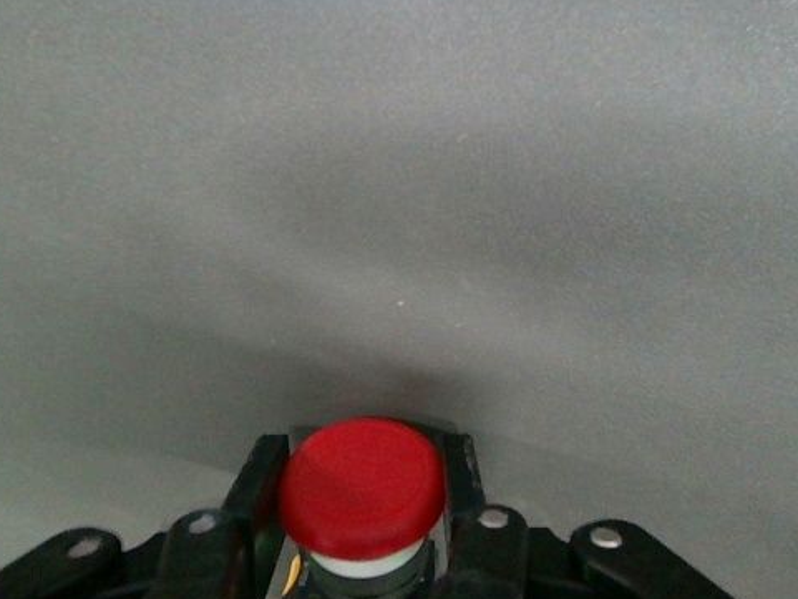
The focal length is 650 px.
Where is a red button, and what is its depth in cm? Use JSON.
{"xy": [362, 488], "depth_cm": 13.6}
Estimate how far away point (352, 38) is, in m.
0.124
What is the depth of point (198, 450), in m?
0.169
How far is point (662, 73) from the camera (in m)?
0.121
